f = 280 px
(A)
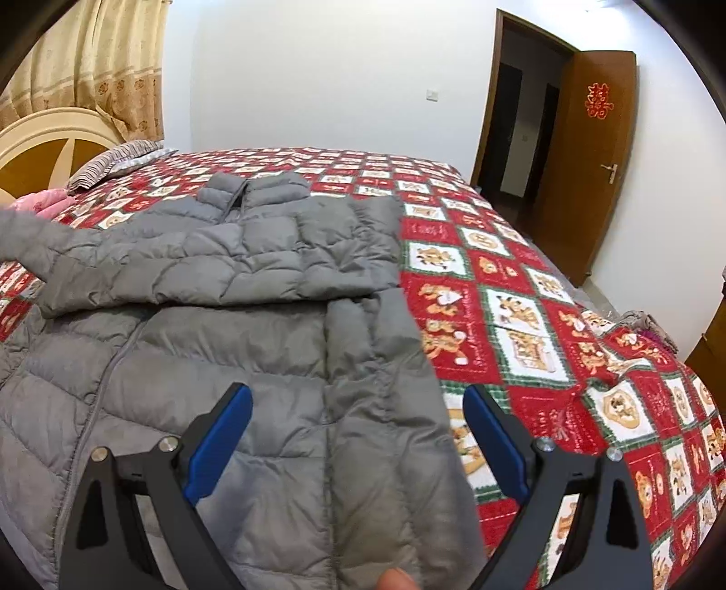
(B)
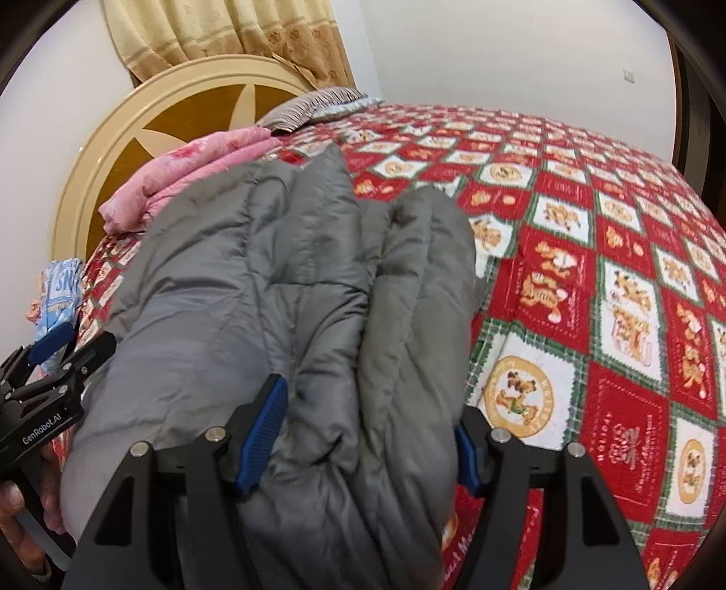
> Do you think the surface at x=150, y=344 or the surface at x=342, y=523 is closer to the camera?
It looks like the surface at x=342, y=523 is nearer.
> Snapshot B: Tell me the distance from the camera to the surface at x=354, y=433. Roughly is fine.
About 9 cm.
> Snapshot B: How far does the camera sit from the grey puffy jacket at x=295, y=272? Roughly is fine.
Somewhere near 15 cm.
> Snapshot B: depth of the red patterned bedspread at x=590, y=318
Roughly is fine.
I'd say 17 cm.
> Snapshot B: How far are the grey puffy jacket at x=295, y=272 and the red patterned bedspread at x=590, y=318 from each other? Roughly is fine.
roughly 23 cm
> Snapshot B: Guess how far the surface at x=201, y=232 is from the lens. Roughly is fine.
Close to 17 cm.
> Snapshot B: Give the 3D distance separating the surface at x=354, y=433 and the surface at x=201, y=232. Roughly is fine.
Just about 17 cm.
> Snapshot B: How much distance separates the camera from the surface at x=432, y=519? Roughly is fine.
Estimated at 7 cm.
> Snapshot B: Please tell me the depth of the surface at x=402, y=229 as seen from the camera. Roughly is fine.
About 16 cm.
